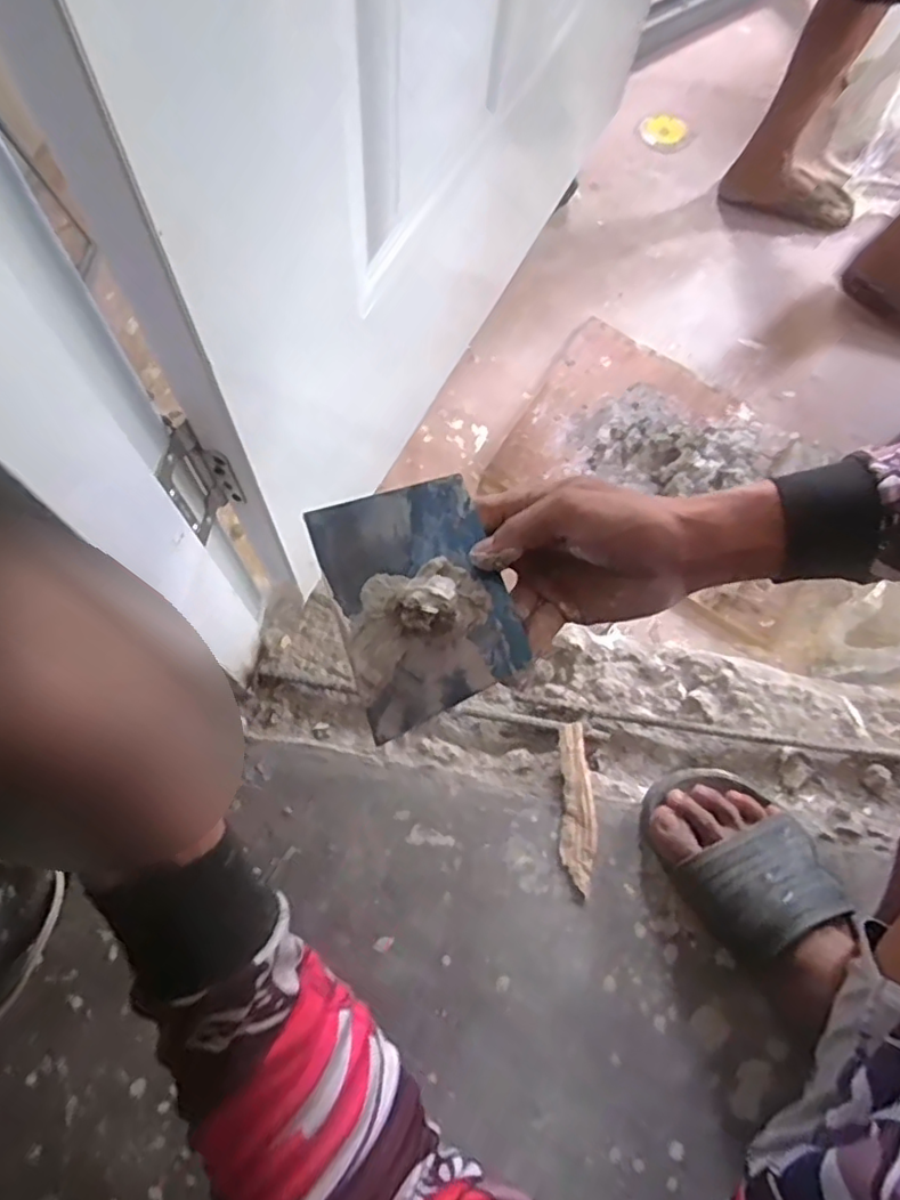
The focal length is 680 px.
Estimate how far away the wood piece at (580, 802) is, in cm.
61.5
